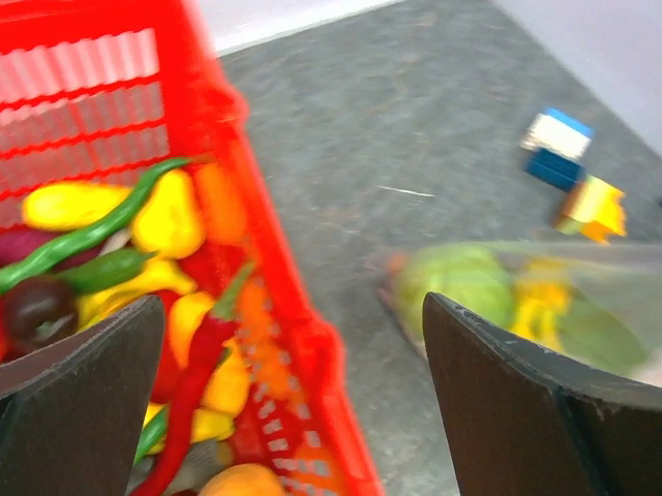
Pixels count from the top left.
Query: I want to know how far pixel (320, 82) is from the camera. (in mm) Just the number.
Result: 634
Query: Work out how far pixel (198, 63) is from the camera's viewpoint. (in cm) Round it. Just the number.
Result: 30
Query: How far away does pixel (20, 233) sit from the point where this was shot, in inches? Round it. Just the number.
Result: 17
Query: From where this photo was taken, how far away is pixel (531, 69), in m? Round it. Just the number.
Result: 0.71
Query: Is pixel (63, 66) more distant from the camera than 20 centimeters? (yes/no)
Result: Yes
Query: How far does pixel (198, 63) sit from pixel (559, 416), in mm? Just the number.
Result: 300
